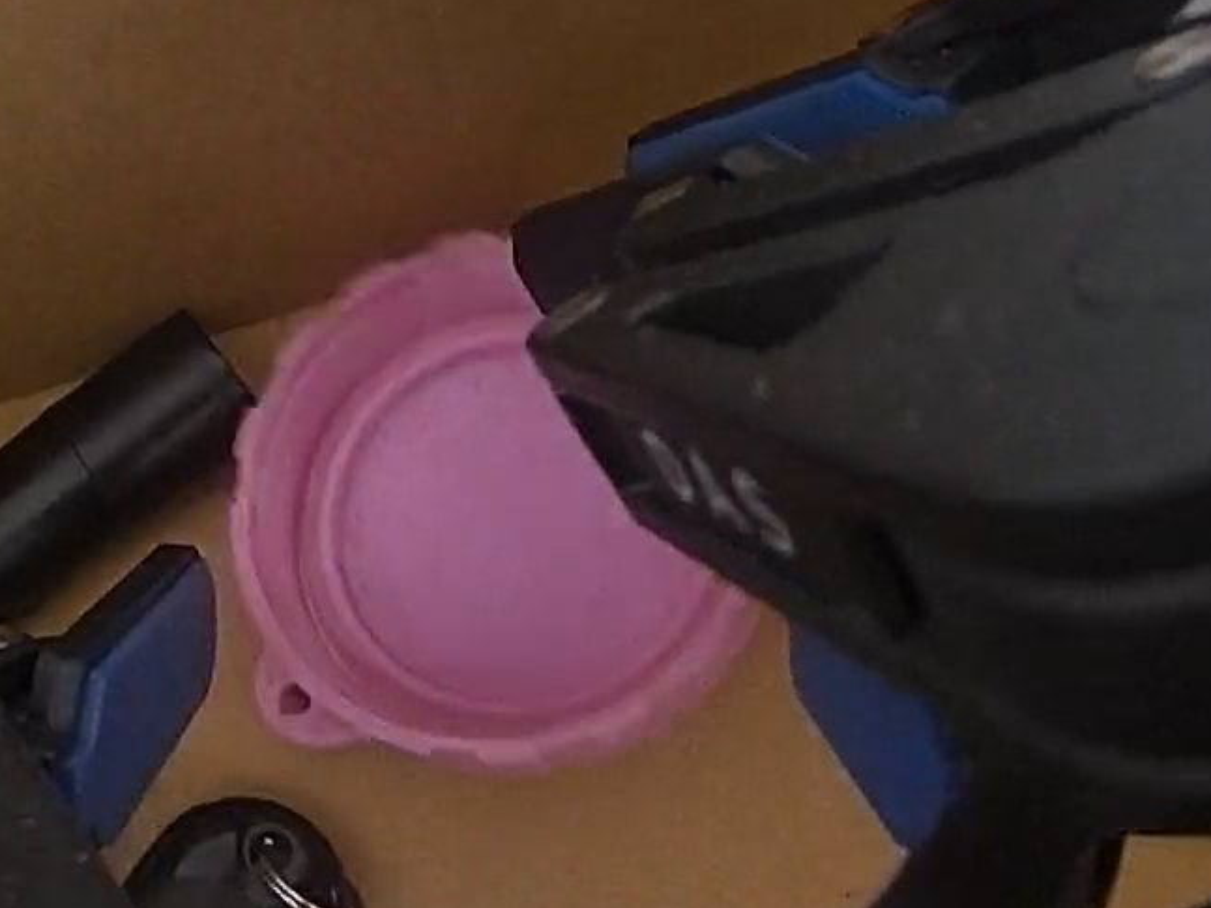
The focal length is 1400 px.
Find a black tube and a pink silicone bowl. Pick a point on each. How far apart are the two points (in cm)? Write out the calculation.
Black tube: pixel (152, 420), depth ≈ 19.5 cm
Pink silicone bowl: pixel (453, 588), depth ≈ 19.4 cm
Gap across the image ≈ 4.9 cm
Depth gap = 19.5 − 19.4 = 0.1 cm
Distance = √(gap across the image² + depth gap²) = √(4.9² + 0.1²) = 4.9 cm
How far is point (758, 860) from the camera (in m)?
0.187
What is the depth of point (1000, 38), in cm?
13.6
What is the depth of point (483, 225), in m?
0.210
